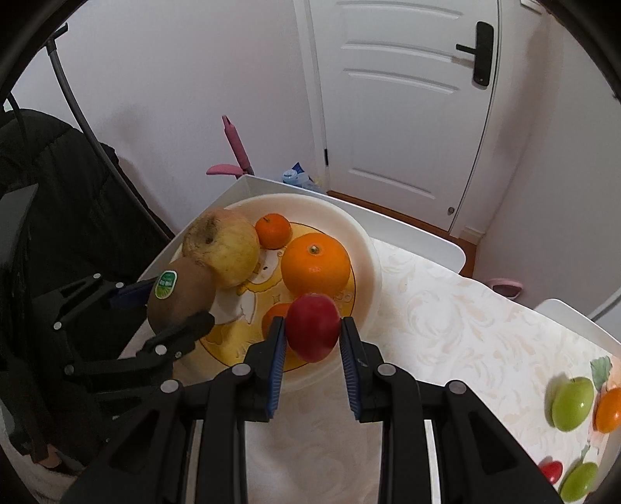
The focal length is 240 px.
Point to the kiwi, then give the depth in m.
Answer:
(181, 295), 0.130 m

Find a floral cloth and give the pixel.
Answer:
(446, 322)

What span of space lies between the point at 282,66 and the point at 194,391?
1.071 metres

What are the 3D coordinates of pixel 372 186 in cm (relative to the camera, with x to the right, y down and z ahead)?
(33.5, -42.6, 122.1)

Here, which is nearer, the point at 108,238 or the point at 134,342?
the point at 134,342

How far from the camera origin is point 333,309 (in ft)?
0.349

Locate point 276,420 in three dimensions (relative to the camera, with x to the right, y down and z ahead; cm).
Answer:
(-2.7, 11.9, 15.2)

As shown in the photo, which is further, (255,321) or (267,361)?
(255,321)

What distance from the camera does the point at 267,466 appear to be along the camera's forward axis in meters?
0.129

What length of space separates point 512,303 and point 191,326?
0.278 metres

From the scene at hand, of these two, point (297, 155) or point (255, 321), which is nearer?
point (255, 321)

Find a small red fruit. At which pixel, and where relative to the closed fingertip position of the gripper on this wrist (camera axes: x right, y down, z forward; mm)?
[313,328], offset (0, -9, -29)

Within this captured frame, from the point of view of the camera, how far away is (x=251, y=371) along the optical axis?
75mm

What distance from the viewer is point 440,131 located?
0.764 m

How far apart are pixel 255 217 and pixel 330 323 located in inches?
7.10

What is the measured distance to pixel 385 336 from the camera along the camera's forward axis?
182 mm

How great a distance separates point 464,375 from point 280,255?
0.202m

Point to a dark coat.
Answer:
[47, 186]

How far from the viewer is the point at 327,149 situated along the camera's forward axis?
1.167m

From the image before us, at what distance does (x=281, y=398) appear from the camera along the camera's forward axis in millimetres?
162

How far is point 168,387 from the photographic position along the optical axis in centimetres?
6.1
